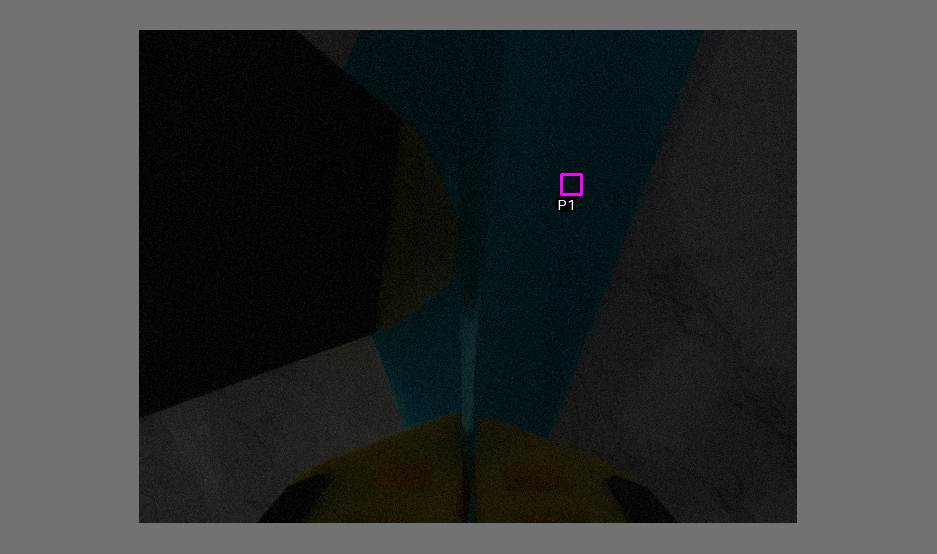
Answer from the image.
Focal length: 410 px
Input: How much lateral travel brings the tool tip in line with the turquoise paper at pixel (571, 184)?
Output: 26 mm to the right.
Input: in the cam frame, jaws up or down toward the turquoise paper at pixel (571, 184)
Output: Up.
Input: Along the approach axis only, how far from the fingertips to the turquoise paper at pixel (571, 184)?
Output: 39 mm.
